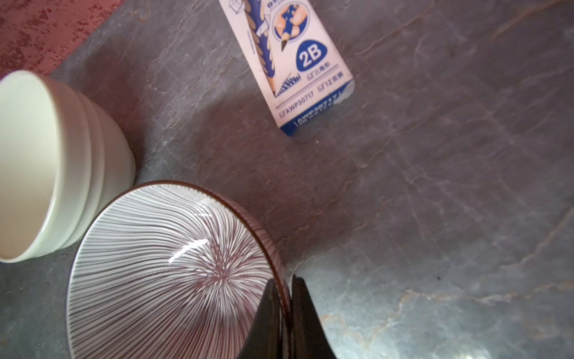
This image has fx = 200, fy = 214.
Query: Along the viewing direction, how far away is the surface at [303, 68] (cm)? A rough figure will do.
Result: Looks like 12 centimetres.
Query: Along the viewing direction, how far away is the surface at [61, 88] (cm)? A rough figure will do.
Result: Looks like 12 centimetres.
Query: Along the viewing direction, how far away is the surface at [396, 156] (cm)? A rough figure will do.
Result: Looks like 11 centimetres.
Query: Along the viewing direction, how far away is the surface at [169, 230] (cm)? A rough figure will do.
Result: Looks like 12 centimetres.
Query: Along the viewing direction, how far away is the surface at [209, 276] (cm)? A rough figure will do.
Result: Looks like 13 centimetres.
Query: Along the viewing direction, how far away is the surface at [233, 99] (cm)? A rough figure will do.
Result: Looks like 15 centimetres.
